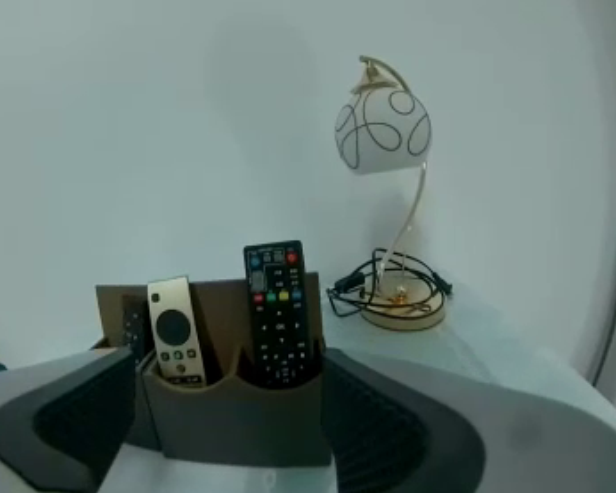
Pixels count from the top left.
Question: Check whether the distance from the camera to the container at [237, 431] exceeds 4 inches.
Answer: yes

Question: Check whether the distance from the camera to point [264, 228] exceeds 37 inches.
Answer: no

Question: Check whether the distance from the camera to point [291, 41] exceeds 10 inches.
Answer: yes

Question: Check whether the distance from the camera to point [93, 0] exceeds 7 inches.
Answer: yes

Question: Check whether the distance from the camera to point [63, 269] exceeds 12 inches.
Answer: yes

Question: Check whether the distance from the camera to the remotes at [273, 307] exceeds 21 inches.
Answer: no

